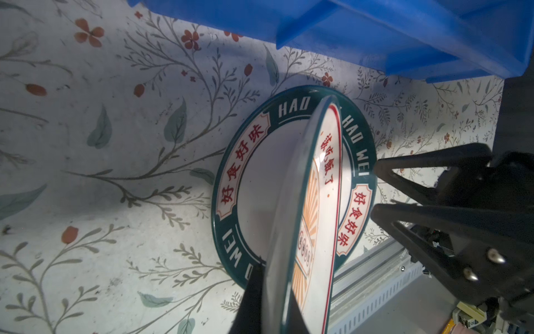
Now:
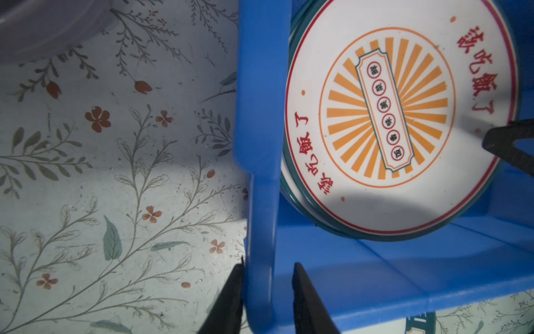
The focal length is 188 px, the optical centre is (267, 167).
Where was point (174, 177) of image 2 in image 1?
out of view
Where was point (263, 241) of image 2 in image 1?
moved
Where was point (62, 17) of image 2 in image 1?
out of view
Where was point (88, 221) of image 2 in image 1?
out of view
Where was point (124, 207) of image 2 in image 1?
out of view
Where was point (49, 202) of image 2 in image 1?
out of view
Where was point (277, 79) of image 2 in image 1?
moved
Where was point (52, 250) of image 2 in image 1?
out of view
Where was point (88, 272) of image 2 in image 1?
out of view
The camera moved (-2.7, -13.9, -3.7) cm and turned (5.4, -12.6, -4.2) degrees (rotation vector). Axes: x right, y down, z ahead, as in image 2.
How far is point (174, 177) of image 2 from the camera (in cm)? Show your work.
Match in image 1: out of view, so can't triangulate
Estimated depth ≈ 16.0 cm
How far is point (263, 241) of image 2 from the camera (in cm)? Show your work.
Match in image 1: it moved, so can't triangulate
Estimated depth ≈ 8.1 cm
